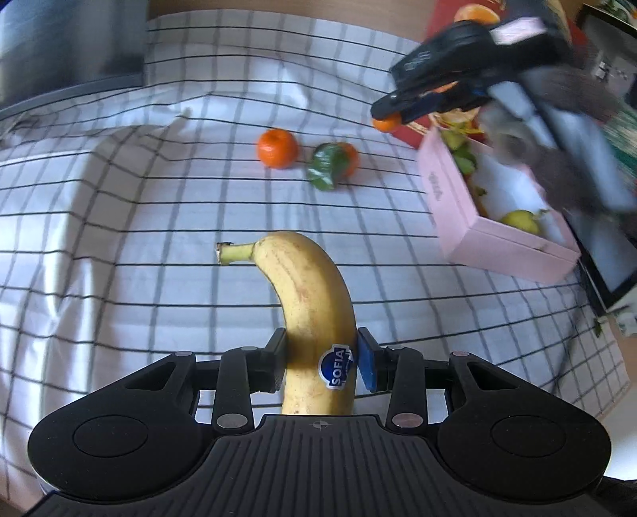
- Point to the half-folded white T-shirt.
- No half-folded white T-shirt in view, so I can't say.
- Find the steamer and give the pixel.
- I can't find the steamer in this picture.
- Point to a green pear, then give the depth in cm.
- (520, 221), 28.8 cm
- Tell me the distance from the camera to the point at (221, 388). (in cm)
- The depth of the point at (221, 388) is 7.1 cm.
